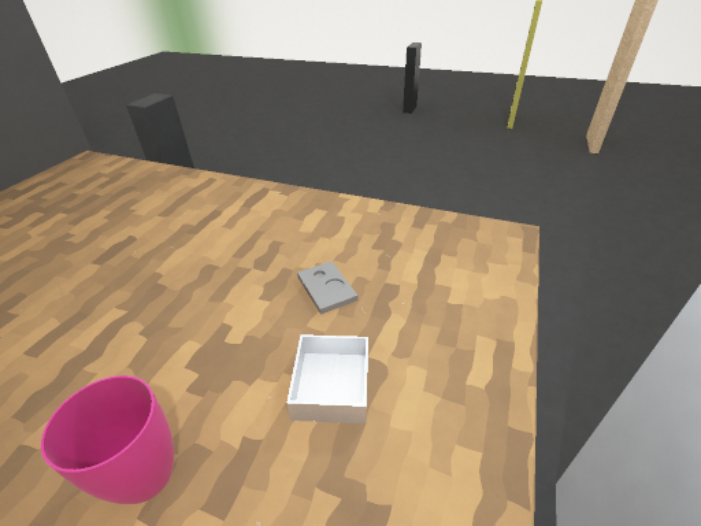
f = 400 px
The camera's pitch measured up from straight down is 51°.
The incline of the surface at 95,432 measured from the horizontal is 83°.
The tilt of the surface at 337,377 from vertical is 90°.
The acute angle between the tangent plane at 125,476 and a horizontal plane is 87°.
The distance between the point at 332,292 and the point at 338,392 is 142mm.
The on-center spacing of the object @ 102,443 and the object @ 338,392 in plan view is 185mm.
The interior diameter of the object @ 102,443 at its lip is 71mm.
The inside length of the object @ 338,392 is 77mm.
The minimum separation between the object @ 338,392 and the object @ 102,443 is 99mm.
